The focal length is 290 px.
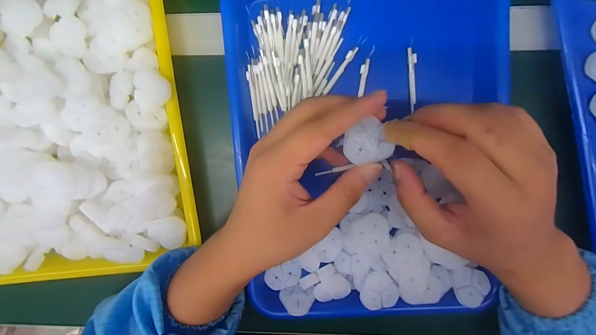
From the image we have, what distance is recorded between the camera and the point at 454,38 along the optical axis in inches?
10.76

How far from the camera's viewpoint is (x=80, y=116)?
0.26m

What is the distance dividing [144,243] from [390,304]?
0.25m

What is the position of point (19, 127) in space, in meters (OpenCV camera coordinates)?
(-0.251, -0.037, 0.266)

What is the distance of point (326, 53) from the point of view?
11.06 inches

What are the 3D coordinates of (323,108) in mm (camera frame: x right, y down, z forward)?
(18, -41, 205)

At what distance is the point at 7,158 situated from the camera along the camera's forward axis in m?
0.27

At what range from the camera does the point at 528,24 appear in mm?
285

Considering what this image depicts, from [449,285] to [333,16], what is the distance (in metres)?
0.28

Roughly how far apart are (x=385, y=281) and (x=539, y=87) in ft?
0.81

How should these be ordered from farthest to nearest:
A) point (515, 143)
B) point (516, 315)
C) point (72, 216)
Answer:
1. point (72, 216)
2. point (516, 315)
3. point (515, 143)

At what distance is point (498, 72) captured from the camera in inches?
10.23

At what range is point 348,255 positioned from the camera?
0.953 ft

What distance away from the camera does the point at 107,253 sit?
0.965 ft

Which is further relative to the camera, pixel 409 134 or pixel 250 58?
pixel 250 58

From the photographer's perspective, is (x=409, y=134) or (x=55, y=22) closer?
(x=409, y=134)

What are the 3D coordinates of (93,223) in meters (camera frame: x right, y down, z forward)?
(-0.201, 0.055, 0.291)

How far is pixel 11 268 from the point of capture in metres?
0.30

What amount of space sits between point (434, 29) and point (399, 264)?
22.3 cm

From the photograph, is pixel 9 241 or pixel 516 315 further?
pixel 9 241

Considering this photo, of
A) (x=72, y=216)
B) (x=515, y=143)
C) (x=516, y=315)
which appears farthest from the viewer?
(x=72, y=216)

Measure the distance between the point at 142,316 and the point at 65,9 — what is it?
0.916 feet

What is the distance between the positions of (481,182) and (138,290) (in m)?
0.26
